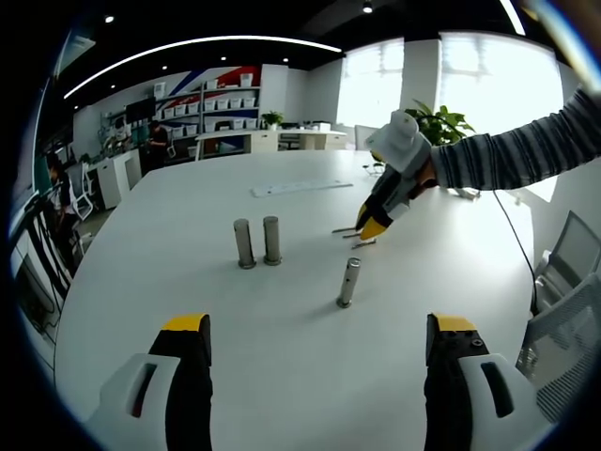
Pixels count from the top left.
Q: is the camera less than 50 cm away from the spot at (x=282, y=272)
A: yes
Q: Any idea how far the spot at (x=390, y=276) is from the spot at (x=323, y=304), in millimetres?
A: 107
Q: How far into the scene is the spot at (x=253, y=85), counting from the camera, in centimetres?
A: 402.1
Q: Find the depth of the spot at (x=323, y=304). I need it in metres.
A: 0.216
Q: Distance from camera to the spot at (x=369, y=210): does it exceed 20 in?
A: no
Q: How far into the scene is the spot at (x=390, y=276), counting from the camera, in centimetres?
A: 26.0
